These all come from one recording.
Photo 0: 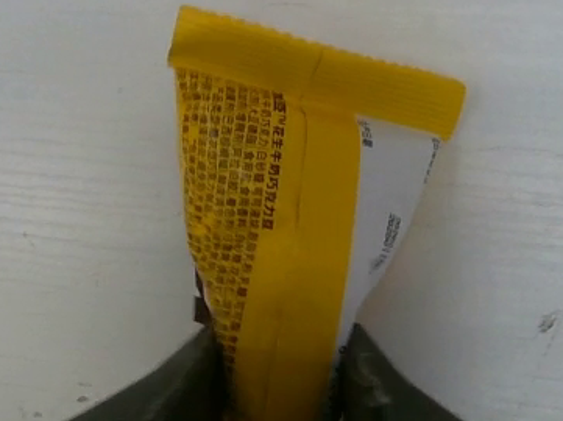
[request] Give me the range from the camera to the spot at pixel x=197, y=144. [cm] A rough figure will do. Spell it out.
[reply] Thirteen centimetres
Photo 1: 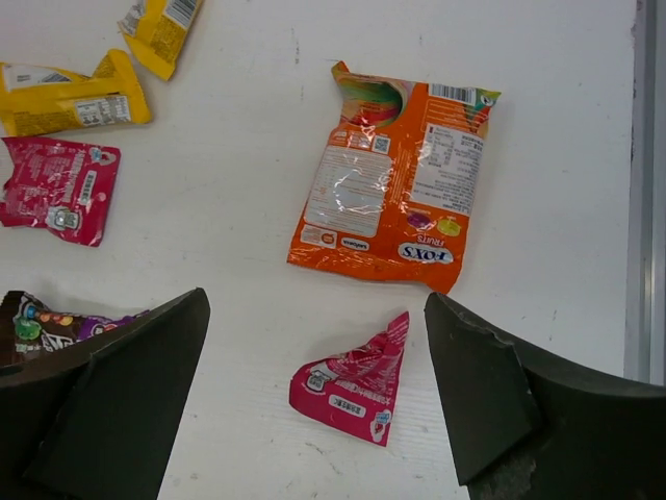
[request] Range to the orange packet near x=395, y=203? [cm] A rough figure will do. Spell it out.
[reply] Thirty centimetres
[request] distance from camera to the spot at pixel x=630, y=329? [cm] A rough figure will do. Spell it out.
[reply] Thirty-one centimetres
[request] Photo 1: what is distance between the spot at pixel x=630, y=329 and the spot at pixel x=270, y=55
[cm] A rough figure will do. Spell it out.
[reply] Thirty-seven centimetres
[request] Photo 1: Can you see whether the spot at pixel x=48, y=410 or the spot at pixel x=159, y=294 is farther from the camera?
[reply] The spot at pixel x=159, y=294
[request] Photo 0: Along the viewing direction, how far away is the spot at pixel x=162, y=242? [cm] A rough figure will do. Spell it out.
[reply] Sixteen centimetres
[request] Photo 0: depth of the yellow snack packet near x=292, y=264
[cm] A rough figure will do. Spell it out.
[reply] Twelve centimetres
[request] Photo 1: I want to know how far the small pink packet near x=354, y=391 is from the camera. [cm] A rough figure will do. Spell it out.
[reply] Thirty-one centimetres
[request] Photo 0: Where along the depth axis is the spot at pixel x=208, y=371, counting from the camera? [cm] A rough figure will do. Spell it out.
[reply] Eleven centimetres
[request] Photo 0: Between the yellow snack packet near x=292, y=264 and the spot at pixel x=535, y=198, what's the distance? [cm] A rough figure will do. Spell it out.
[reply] Six centimetres
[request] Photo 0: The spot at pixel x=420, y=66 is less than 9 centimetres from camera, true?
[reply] No
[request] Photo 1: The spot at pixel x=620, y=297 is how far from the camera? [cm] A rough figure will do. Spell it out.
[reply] Thirty-one centimetres
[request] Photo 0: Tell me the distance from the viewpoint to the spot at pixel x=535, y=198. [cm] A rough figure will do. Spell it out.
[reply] Fourteen centimetres
